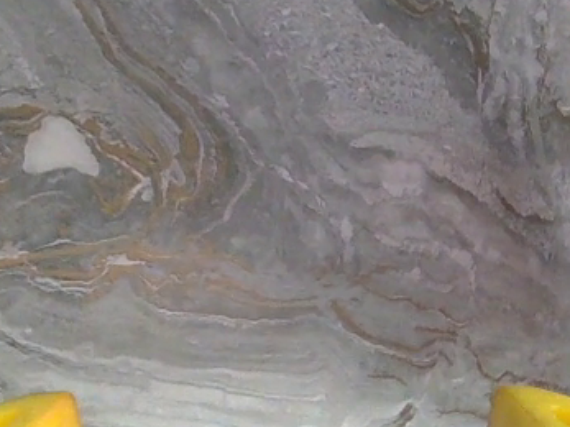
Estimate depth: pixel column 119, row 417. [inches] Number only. 7
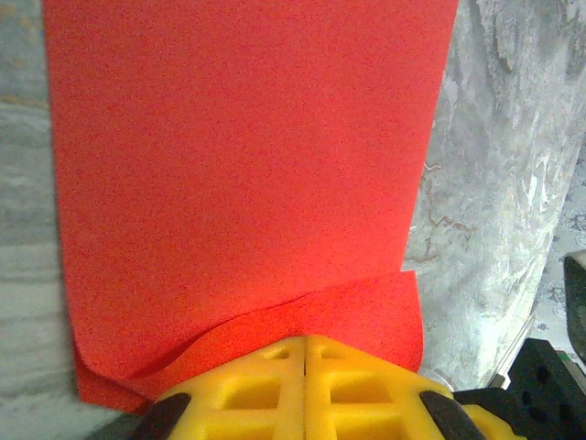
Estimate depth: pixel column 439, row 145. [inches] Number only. 5
